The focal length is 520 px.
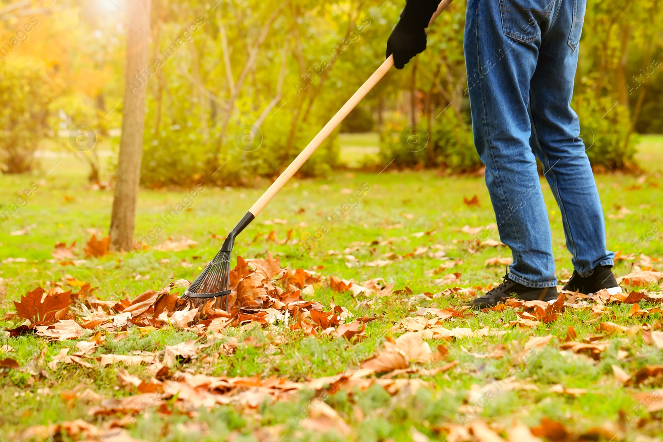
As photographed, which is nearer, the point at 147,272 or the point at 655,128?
the point at 147,272

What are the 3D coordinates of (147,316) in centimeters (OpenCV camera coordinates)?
(-80, 41, 224)

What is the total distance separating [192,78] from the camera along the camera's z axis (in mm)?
10305

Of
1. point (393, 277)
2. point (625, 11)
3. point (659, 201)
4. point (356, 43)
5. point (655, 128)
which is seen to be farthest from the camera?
point (655, 128)

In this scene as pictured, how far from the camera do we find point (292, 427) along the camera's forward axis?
1226 millimetres

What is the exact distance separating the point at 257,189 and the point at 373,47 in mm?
4394

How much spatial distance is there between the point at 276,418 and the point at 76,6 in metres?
16.8

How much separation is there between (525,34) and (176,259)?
2.64 metres

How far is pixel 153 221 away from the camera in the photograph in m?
5.47

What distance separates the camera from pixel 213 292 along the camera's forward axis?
2.27m

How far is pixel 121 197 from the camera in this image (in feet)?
12.9

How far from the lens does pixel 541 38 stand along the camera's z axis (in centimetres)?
216

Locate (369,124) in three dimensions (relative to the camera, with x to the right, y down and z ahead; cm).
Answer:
(206, -531, 2839)

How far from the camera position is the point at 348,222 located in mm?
5051

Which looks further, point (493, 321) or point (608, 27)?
point (608, 27)

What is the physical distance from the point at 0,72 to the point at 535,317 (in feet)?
35.9

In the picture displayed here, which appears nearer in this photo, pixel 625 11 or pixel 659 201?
pixel 659 201

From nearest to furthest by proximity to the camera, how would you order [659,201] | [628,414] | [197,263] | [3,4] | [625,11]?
[628,414] → [197,263] → [659,201] → [625,11] → [3,4]

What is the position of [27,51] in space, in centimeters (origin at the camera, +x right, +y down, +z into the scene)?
(-865, -482, 1473)

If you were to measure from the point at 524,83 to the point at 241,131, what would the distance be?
24.7 feet

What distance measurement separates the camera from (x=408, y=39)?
7.80ft

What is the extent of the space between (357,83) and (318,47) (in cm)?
124

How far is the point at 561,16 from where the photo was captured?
2.15m
